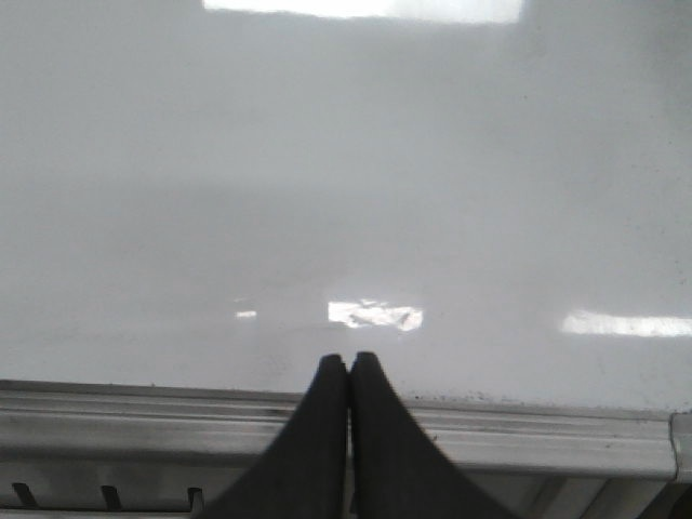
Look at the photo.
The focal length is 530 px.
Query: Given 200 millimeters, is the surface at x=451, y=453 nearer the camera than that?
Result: Yes
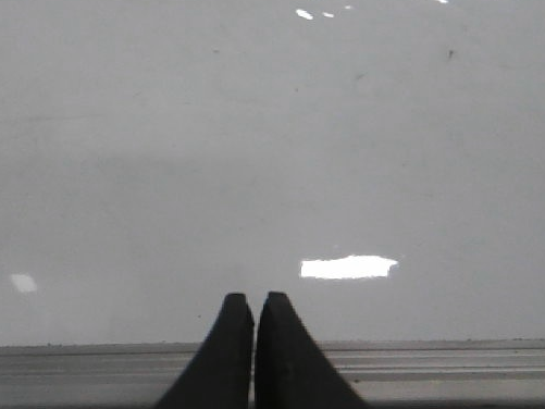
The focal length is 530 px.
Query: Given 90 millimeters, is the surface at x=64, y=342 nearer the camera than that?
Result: No
